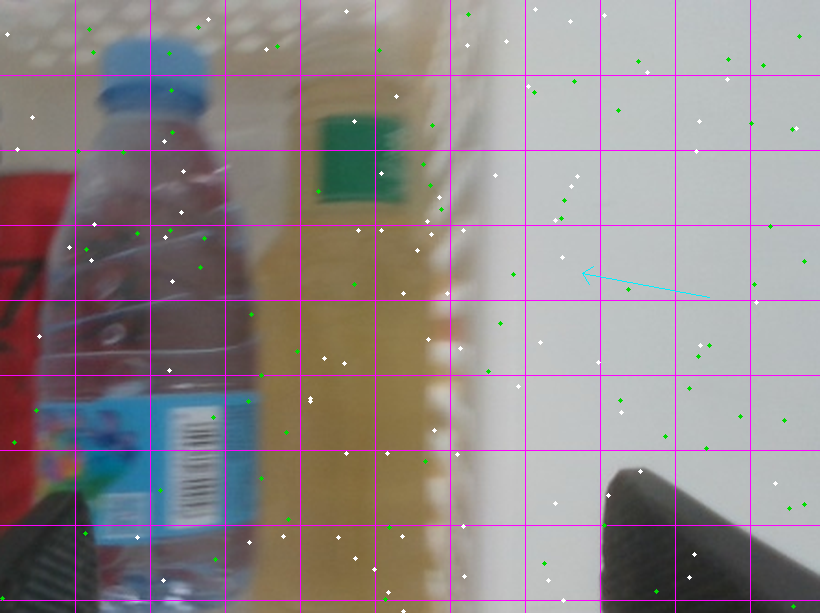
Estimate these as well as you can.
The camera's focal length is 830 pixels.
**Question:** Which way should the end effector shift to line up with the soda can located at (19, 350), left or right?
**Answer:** left

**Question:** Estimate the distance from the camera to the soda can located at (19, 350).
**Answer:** 28.5 cm

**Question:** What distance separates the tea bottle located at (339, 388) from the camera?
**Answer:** 24.8 cm

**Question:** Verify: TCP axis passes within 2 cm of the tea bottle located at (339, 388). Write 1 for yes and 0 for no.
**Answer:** 0

